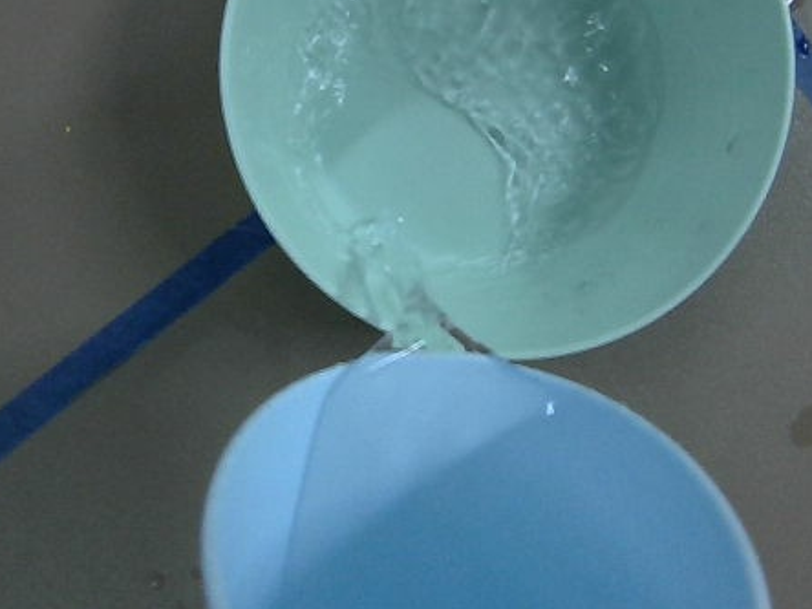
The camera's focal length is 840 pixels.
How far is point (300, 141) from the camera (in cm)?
20.2
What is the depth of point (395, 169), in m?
0.210
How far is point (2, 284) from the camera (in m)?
0.210
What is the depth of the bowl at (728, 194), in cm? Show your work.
True size ≈ 12.0 cm
Edge pixels: (220, 67), (792, 67)
Apparent size = 792 − 220 = 572 px
Depth = focal length × true size ÷ apparent size = 840 × 12.0 ÷ 572 = 17.6 cm
